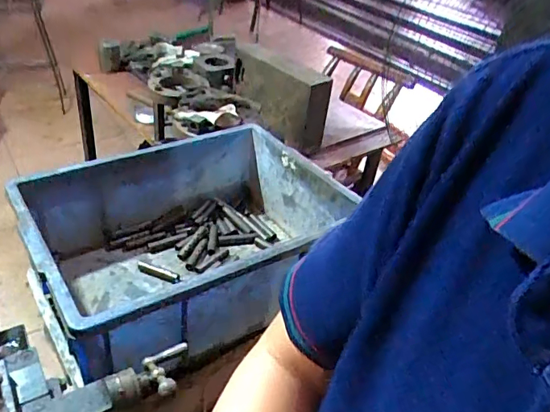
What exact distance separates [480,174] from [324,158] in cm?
112.2

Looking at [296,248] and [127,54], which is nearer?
[296,248]

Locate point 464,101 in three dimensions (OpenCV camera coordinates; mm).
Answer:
(90, -50, 235)

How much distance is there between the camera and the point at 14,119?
7.553 feet

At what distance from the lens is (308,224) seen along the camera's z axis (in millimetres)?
934

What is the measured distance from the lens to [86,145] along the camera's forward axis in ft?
6.24

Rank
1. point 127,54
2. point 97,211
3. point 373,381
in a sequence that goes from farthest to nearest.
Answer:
point 127,54 → point 97,211 → point 373,381

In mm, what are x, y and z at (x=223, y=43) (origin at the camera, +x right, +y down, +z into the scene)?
(-197, -616, 1830)

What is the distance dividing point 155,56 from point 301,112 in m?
0.58

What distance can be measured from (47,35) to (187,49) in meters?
1.25

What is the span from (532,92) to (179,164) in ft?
2.57

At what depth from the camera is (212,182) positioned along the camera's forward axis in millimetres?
976

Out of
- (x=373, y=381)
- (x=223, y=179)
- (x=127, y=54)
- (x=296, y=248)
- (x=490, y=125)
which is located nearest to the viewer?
(x=490, y=125)

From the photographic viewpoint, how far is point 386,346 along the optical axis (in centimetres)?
25.1

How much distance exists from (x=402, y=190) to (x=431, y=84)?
6.971ft

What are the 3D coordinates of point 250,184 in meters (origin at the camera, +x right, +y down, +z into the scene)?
(-0.051, -0.045, 1.016)

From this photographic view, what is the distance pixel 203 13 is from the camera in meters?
1.90

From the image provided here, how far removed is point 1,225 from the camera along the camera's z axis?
5.938 feet

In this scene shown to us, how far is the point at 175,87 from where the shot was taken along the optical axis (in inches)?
48.04

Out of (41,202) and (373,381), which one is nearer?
(373,381)

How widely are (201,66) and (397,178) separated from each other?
131.7 centimetres

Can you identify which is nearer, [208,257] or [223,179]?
[208,257]

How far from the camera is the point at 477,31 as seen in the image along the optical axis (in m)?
2.41
